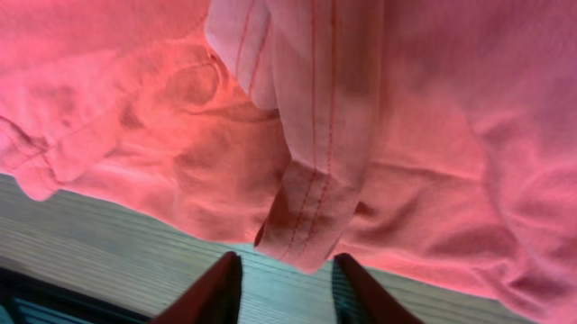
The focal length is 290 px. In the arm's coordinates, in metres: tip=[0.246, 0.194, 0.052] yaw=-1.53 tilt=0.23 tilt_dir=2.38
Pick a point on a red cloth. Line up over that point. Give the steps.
Red cloth: pixel (395, 162)
Going straight down, the gripper lands at: (296, 213)
Error right in the image ≈ 0.038 m
Error up in the image ≈ 0.011 m
Image right, in the arm's axes = (cos(yaw), sin(yaw)) = (cos(-1.53), sin(-1.53)) = (0.041, -0.999)
Image up, in the arm's axes = (-sin(yaw), cos(yaw)) = (0.999, 0.041)
Move = error right × image right + error up × image up = 0.038 × (0.041, -0.999) + 0.011 × (0.999, 0.041) = (0.013, -0.038) m
New position = tip + move = (0.246, 0.194) + (0.013, -0.038) = (0.259, 0.156) m
Distance to move = √(0.013² + (-0.038)²) = 0.040 m
Lined up already (within 0.02 m)? 0.040 ≥ 0.02, so no
